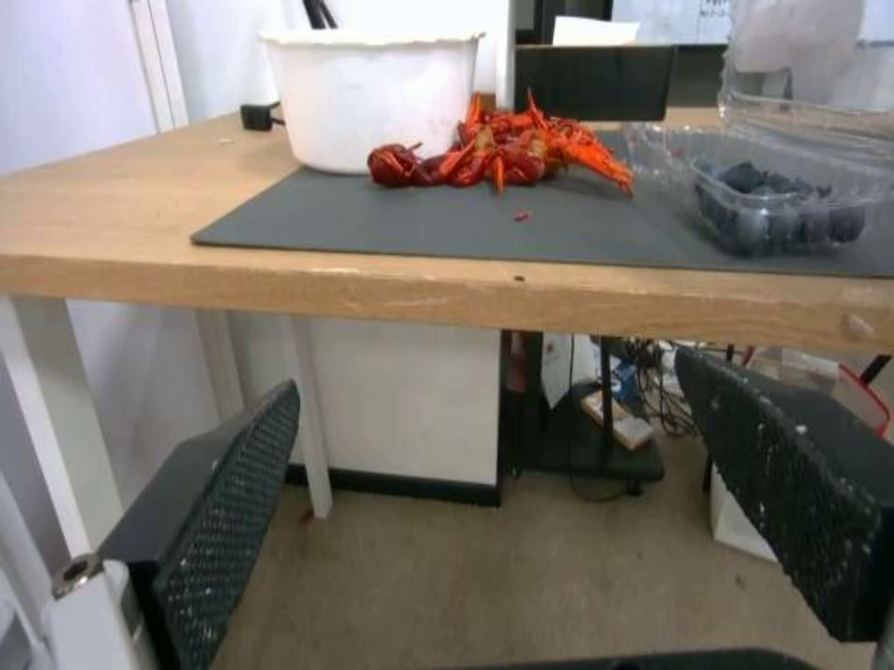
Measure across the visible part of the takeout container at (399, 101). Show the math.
Real span ≈ 18.4 cm
Edge pixels: (281, 101), (468, 101)
Span in pixels = 468 − 281 = 187 px
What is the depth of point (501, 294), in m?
0.262
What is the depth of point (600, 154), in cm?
37.4
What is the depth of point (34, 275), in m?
0.315
